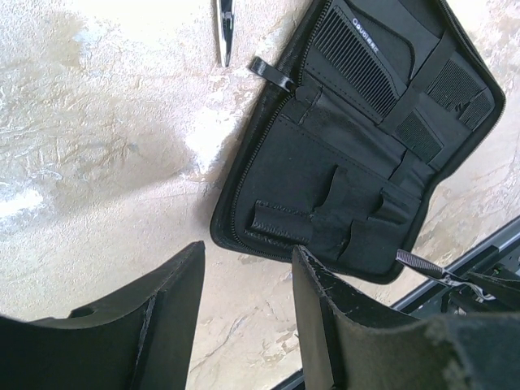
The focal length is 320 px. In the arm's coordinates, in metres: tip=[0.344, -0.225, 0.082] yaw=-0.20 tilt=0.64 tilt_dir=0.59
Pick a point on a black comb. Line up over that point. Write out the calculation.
Black comb: at (357, 50)
Going straight down, the gripper lands at: (201, 197)
Gap right in the image ≈ 0.104 m
Gap up in the image ≈ 0.090 m
Image right, in the arm's axes = (cos(yaw), sin(yaw)) = (cos(-0.20), sin(-0.20)) = (0.980, -0.199)
Image up, in the arm's axes = (-sin(yaw), cos(yaw)) = (0.199, 0.980)
Move = gap right × image right + gap up × image up = 0.104 × (0.980, -0.199) + 0.090 × (0.199, 0.980) = (0.120, 0.068) m
Target = tip + move = (0.344, -0.225) + (0.120, 0.068) = (0.464, -0.157) m
Distance to move = √(0.120² + 0.068²) = 0.138 m
Lined up before the move (within 0.02 m)? 0.138 ≥ 0.02, so no
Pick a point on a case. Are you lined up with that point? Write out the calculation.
Case: at (341, 171)
Going straight down, the gripper lands at: (201, 197)
Gap right in the image ≈ 0.108 m
Gap up in the image ≈ 0.005 m
Image right, in the arm's axes = (cos(yaw), sin(yaw)) = (cos(-0.20), sin(-0.20)) = (0.980, -0.199)
Image up, in the arm's axes = (-sin(yaw), cos(yaw)) = (0.199, 0.980)
Move = gap right × image right + gap up × image up = 0.108 × (0.980, -0.199) + 0.005 × (0.199, 0.980) = (0.107, -0.017) m
Target = tip + move = (0.344, -0.225) + (0.107, -0.017) = (0.451, -0.242) m
Distance to move = √(0.107² + (-0.017)²) = 0.108 m
Lined up (within 0.02 m)? 0.108 ≥ 0.02, so no
